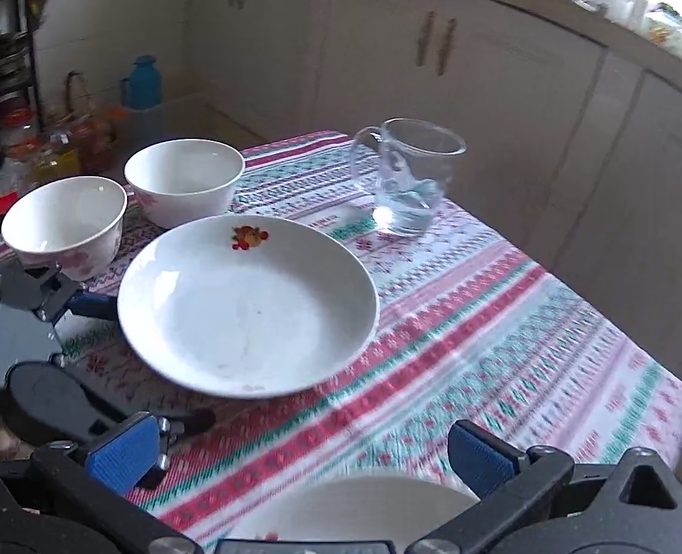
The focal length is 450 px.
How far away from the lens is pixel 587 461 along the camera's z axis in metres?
0.269

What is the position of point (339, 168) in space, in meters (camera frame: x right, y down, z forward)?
(0.000, -0.130, 0.524)

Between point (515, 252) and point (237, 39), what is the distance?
54.75 inches

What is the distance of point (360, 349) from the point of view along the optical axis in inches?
10.72

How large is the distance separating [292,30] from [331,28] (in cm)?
17.2

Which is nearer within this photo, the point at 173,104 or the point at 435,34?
the point at 435,34

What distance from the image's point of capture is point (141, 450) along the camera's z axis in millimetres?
115

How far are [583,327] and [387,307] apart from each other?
19.9cm

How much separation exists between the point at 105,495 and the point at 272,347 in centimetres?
24.2

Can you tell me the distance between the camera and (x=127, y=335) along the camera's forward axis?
0.252m

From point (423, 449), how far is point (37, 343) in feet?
0.765

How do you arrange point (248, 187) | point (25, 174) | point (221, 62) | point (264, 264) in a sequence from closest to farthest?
1. point (264, 264)
2. point (248, 187)
3. point (25, 174)
4. point (221, 62)

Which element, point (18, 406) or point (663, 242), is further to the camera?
point (663, 242)

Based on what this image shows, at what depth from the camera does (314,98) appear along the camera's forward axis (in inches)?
50.34

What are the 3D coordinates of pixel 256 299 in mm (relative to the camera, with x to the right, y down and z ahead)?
(-65, 17, 339)

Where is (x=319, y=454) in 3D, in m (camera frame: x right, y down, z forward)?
(-0.012, 0.105, 0.250)

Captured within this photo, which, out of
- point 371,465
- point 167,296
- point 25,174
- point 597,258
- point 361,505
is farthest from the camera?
point 25,174

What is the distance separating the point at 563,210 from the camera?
0.856 m

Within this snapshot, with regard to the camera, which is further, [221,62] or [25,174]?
[221,62]

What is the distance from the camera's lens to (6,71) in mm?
1072

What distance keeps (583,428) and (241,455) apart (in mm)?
251

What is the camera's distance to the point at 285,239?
0.368 m

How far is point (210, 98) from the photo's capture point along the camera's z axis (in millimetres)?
1678
